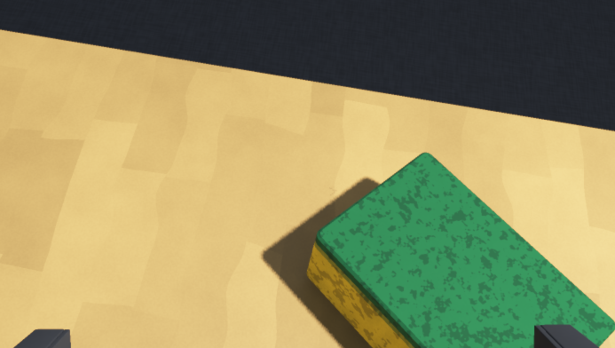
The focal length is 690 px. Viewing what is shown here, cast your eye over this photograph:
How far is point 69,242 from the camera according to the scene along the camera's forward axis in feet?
0.875

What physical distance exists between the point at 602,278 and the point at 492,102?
1170 millimetres

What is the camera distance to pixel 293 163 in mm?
298

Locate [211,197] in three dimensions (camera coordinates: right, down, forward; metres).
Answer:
(-0.039, 0.010, 0.284)

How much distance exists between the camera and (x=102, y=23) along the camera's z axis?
141.3 centimetres

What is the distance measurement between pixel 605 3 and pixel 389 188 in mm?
1552

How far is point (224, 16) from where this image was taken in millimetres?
1460

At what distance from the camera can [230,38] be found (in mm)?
1428

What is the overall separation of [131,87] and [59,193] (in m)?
0.061

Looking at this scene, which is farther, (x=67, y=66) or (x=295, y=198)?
(x=67, y=66)

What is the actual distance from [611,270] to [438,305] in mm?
97

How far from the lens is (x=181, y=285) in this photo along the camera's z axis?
0.862ft

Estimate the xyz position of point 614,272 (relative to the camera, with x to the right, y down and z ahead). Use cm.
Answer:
(12.5, 4.0, 28.7)

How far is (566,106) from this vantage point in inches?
56.26

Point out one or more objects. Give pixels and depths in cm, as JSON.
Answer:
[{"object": "sponge", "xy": [445, 283], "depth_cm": 23.6}]

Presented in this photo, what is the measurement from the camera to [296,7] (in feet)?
4.909
